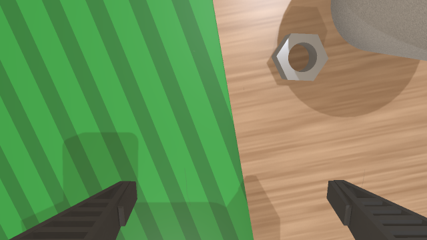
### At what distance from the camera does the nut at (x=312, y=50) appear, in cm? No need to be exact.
Somewhere near 18 cm.

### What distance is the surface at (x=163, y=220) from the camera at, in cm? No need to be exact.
21 cm from the camera.

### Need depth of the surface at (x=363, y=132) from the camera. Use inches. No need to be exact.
8 in.

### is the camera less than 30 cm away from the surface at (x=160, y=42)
Yes

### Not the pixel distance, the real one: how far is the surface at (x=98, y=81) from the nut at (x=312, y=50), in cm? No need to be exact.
About 13 cm apart.

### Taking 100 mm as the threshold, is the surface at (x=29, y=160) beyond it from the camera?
Yes

